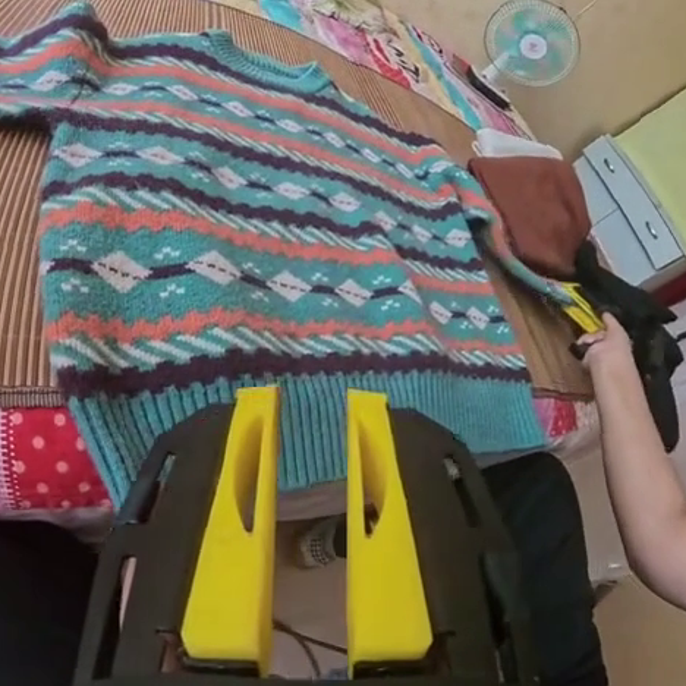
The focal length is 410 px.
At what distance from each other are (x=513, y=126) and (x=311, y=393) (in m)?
1.755

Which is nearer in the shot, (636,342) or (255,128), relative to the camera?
(255,128)

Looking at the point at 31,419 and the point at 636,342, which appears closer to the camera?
the point at 31,419

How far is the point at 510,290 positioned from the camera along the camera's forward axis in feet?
2.586

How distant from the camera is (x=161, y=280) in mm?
357

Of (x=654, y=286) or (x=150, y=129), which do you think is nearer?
(x=150, y=129)

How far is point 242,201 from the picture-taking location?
0.470m

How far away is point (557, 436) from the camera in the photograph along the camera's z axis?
2.290 ft

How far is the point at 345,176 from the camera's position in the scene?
0.623m

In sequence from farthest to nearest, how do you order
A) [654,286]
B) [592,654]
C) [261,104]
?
1. [654,286]
2. [261,104]
3. [592,654]

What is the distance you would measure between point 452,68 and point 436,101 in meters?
0.621

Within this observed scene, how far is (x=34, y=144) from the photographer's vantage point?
0.360 m

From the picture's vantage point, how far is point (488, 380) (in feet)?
1.918

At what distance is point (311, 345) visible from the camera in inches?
16.39

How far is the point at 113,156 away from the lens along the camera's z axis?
1.280ft

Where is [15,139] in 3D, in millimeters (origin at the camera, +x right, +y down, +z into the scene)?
(-356, -242, 349)

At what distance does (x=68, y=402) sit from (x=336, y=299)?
300mm

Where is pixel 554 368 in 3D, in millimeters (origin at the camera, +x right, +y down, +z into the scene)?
(415, 40, 757)

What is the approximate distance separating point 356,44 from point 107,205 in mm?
1117

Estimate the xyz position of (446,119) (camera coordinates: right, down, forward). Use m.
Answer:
(0.307, -0.666, 1.133)

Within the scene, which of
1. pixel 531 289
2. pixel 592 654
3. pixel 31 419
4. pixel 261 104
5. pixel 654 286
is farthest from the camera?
pixel 654 286

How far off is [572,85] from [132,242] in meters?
2.640

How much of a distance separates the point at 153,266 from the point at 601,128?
3.002m
